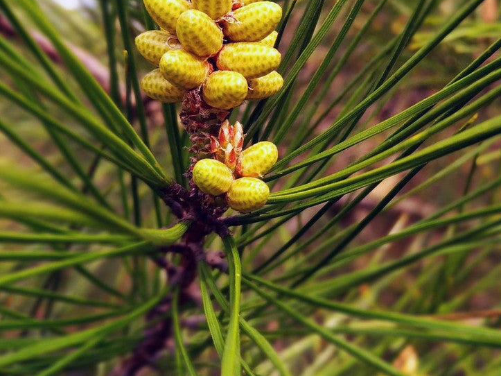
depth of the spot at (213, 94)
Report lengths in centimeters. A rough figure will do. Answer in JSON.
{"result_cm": 15}
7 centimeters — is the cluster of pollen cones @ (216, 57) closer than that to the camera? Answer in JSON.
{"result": false}
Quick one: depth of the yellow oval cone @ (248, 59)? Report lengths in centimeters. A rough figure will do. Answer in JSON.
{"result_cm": 15}
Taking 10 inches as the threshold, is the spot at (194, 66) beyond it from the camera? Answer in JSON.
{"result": false}
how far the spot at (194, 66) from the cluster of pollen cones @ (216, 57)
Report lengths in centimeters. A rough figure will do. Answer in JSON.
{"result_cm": 1}
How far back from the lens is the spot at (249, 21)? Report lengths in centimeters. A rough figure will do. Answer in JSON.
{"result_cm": 15}
